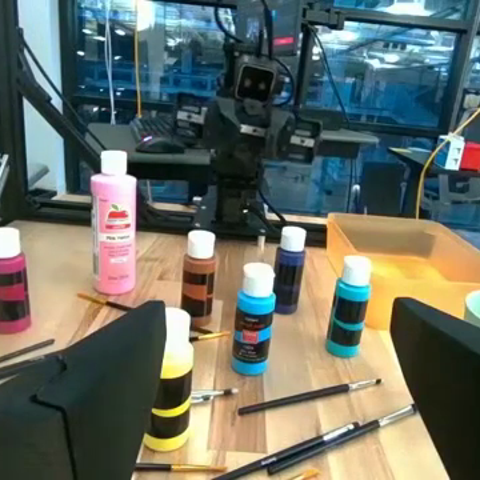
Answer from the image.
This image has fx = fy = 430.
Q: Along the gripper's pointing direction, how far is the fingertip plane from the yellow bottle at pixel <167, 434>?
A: 13.5cm.
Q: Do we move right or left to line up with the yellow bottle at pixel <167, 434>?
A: Left.
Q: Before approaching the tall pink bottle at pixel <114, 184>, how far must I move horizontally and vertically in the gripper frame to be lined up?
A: Left 15.4cm, then down 5.4cm.
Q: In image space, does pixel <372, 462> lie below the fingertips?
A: Yes.
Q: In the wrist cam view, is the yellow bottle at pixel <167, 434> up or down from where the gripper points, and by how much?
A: Down 17.4cm.
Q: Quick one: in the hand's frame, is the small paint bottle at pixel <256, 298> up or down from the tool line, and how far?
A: Down 11.8cm.
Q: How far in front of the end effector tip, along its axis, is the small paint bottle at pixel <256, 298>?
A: 22.7cm.
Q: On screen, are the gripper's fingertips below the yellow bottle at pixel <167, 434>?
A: No.
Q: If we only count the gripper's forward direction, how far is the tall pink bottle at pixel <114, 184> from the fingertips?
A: 36.3cm.
